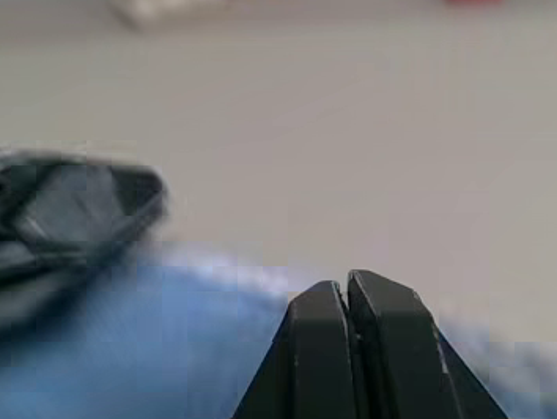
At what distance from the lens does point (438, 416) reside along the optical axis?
0.203ft

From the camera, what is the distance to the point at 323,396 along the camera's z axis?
0.215 feet

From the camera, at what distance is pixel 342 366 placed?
7.0cm

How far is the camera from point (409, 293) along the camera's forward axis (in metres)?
0.086

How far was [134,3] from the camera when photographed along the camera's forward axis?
0.513 meters

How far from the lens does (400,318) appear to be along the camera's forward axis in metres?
0.076

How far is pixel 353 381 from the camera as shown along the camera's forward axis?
0.069 m

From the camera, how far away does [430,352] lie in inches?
2.78
